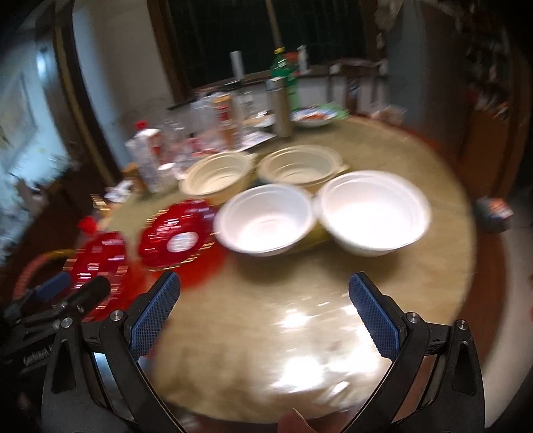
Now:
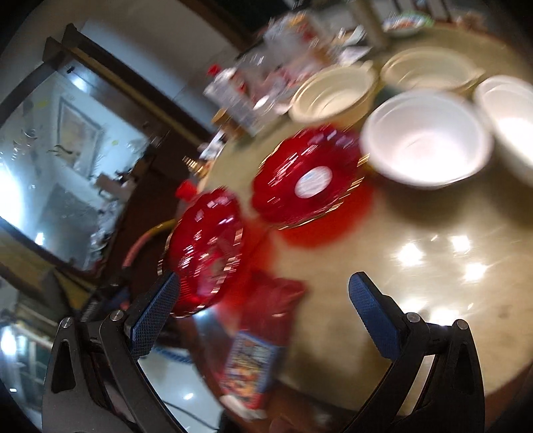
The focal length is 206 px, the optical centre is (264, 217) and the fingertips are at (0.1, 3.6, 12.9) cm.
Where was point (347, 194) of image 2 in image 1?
[200, 253]
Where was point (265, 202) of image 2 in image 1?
[144, 250]
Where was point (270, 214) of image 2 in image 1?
[147, 260]
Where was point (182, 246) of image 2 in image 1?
[78, 271]
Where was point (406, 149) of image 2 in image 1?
[256, 226]
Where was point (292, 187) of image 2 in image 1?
[165, 242]
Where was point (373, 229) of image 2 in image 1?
[220, 283]
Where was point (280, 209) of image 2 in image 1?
[154, 257]
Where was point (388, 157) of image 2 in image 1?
[233, 232]
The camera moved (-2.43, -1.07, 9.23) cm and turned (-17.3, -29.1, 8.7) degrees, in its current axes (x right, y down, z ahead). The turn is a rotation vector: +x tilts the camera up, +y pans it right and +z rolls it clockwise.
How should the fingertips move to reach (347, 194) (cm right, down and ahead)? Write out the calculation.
Same point in image 1: (200, 253)
Lens distortion: too large to triangulate
Depth by eye ≈ 18.2 cm
Right of the camera ≈ 7.9 cm
Down from the camera ≈ -2.2 cm
Offset = (right, down, depth) − fingertips = (7.9, -2.2, 18.2) − (0.1, 3.6, 12.9) = (7.8, -5.8, 5.3) cm
Between the fingers? no
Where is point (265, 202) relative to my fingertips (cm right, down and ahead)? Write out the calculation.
Same point in image 1: (144, 250)
Lens distortion: too large to triangulate
Depth by eye ≈ 26.8 cm
Right of the camera ≈ 0.1 cm
Down from the camera ≈ -2.1 cm
Offset = (right, down, depth) − fingertips = (0.1, -2.1, 26.8) − (0.1, 3.6, 12.9) = (0.0, -5.7, 13.9) cm
Between the fingers? no
